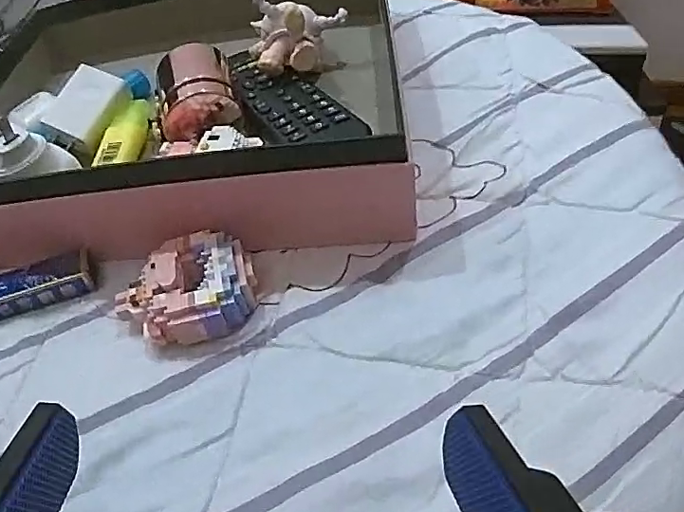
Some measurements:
Q: Depth-wise, which is further back, the black remote control or the box near x=350, y=192?
A: black remote control
Q: How wide must the gripper open to fit around the small figurine near x=197, y=285 (m)?
A: 0.051
Q: quick check: the small figurine near x=197, y=285 or the yellow highlighter closer to cam?
A: small figurine
